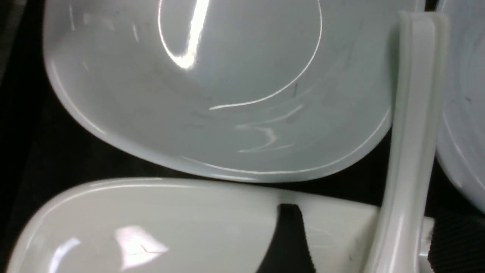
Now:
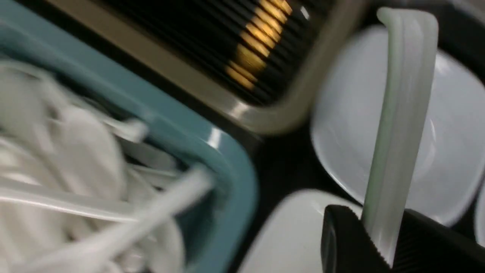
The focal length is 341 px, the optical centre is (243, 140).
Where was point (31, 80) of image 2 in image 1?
out of view
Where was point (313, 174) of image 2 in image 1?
[79, 151]
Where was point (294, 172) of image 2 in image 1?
[41, 162]
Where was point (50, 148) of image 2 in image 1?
out of view
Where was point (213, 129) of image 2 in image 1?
out of view
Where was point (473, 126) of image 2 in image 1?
out of view
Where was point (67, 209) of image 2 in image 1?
out of view
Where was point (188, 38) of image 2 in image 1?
out of view
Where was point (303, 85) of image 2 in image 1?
out of view
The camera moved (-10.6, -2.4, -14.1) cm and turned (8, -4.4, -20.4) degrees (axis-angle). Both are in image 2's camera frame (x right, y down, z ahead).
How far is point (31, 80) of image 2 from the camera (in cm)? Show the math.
In image 1: out of view, so can't triangulate
Depth by eye ≈ 24.2 cm
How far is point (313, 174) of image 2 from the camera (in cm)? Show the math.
In image 1: (79, 151)
Lens distortion: small
With the camera's turn undone = (79, 151) rotated by (-8, 4.4, 20.4) degrees = (107, 145)
Disparity in x = 107 - 313 = -206 px
Pixels from centre = 107 - 243 = -136 px
Depth = (focal length * move right - pixels from centre * move ahead) / disparity = (341 * (-10.6) - (-136) * (-14.1)) / (-206) = (-3614.6 - 1917.6) / (-206) = -5532.2 / (-206) = 26.9 cm
